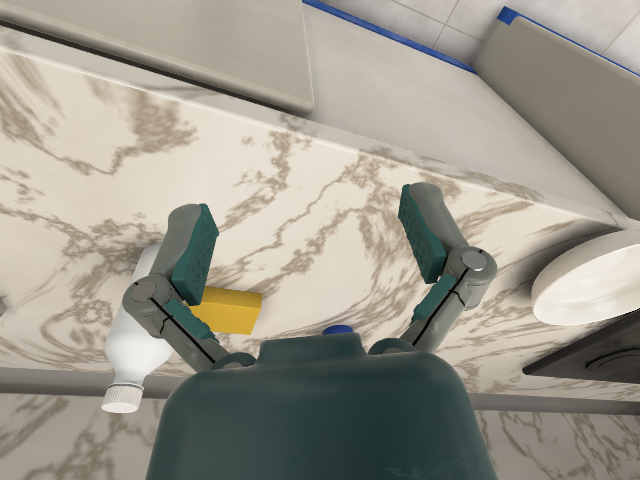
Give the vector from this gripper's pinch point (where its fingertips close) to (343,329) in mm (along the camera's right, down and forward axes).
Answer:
(50, 182, 480)

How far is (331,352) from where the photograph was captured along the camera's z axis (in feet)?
0.209

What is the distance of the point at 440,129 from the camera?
1.844 ft

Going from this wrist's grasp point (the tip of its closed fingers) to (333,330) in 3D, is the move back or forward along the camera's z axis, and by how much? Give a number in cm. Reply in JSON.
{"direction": "forward", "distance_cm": 47.9}

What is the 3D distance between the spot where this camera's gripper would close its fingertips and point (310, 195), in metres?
0.255

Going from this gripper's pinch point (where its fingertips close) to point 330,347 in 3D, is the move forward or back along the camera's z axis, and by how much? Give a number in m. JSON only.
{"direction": "back", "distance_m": 0.055}

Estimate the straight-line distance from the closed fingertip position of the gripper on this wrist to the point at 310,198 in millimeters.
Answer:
258

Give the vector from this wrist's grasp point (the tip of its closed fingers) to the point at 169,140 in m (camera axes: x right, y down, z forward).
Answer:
(-0.142, -0.085, 0.190)

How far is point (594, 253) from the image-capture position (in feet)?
1.358

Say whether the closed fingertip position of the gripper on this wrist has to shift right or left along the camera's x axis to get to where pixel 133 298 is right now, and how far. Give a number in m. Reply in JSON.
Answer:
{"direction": "left", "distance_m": 0.045}

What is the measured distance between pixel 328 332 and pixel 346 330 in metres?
0.034

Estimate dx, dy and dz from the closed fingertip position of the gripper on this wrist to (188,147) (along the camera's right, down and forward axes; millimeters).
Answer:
(-127, -80, 197)

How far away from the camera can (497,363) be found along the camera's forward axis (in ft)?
2.682

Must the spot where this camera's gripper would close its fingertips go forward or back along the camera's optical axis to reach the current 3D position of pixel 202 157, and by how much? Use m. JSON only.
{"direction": "forward", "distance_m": 0.206}

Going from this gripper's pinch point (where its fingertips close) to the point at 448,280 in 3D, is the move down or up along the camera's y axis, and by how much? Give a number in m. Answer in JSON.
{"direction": "down", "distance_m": 0.023}

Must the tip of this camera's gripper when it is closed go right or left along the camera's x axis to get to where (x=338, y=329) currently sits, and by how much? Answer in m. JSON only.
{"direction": "right", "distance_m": 0.040}

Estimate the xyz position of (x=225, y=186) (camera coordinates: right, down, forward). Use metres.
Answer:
(-0.106, -0.060, 0.354)

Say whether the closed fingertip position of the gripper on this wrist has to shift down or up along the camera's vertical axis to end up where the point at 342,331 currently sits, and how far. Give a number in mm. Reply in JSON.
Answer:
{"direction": "down", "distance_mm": 185}
